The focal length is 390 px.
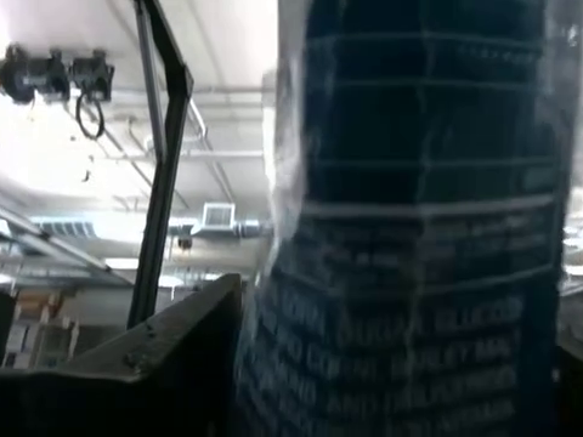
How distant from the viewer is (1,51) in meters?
2.258

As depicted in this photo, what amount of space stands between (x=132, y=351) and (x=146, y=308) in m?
0.669

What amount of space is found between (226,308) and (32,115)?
3162 millimetres

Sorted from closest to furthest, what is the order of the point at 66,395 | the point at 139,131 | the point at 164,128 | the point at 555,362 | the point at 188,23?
the point at 66,395, the point at 555,362, the point at 164,128, the point at 188,23, the point at 139,131

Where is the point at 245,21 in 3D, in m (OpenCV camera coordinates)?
(-0.250, -1.096, 2.180)

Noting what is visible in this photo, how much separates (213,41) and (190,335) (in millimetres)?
2504

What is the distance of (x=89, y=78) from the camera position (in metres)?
2.288

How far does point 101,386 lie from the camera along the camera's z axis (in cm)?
4.6

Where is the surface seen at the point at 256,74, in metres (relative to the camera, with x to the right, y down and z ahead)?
(-0.220, -0.927, 2.534)

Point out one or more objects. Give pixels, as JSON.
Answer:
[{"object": "box", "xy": [422, 244]}]

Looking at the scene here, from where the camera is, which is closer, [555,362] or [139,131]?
[555,362]

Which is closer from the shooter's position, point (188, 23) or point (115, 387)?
point (115, 387)

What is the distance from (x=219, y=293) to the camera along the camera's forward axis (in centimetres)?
8.9

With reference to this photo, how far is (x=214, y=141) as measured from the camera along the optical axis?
3.140 m

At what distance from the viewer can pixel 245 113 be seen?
2.856 m

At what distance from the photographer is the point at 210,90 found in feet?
8.673

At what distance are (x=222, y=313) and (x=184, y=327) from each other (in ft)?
0.051

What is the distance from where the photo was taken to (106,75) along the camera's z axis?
234.0 cm
